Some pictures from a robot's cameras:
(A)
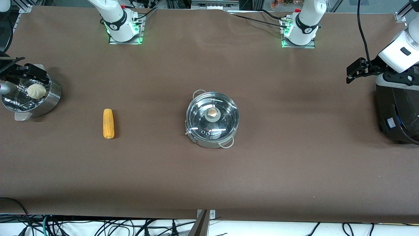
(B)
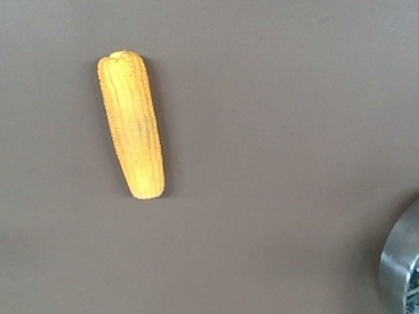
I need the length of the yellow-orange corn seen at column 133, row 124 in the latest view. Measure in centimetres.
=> about 15.6 centimeters
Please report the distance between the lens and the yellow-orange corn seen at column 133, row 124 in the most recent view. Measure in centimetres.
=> about 50.3 centimeters
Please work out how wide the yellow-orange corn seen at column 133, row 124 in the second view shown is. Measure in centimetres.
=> about 4.8 centimeters
